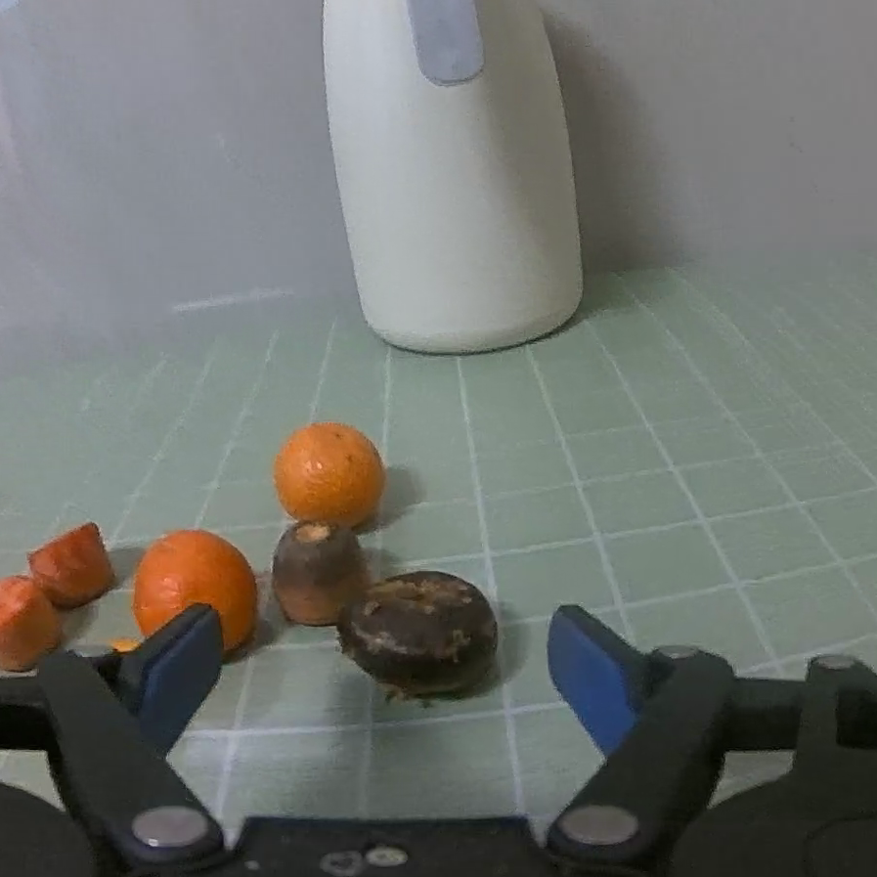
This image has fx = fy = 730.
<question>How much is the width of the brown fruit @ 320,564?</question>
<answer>2.8 cm</answer>
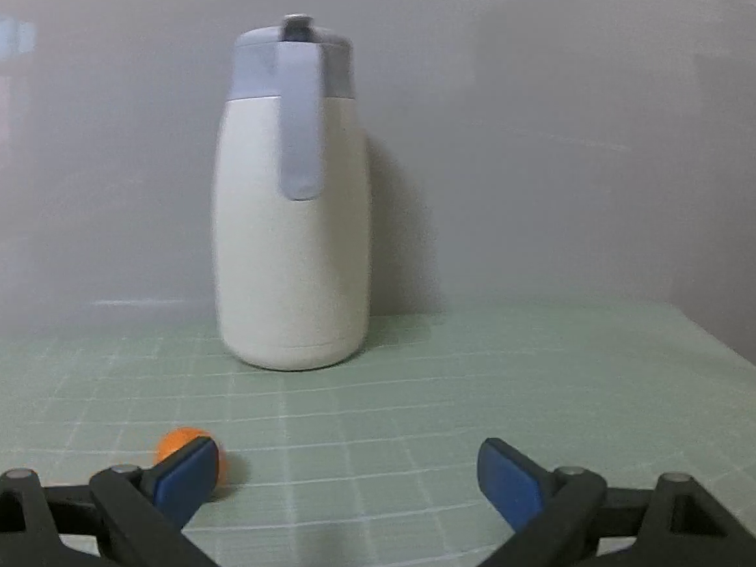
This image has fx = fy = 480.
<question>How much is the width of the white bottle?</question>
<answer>11.8 cm</answer>
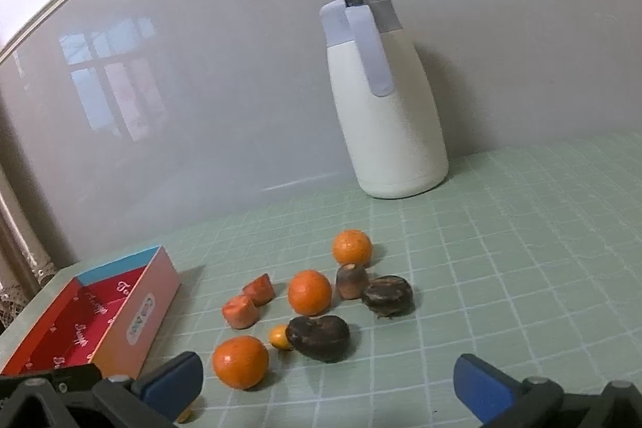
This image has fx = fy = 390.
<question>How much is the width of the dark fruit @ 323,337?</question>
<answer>3.0 cm</answer>
